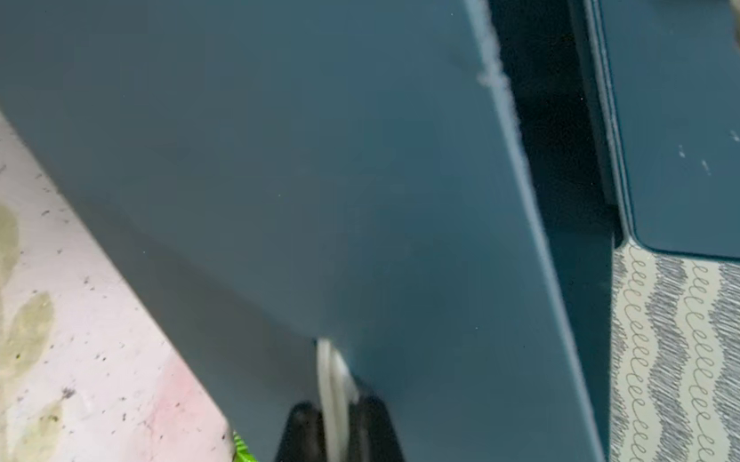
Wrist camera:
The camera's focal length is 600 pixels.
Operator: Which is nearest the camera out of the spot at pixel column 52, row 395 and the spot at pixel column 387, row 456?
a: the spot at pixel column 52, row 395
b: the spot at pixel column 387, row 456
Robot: b
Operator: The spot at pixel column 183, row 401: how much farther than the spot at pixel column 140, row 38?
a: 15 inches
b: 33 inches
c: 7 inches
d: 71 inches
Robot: c
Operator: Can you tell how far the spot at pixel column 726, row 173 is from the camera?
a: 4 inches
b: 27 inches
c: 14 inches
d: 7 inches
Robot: d
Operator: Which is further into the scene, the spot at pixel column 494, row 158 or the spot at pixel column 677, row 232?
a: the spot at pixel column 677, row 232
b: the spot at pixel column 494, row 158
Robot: a
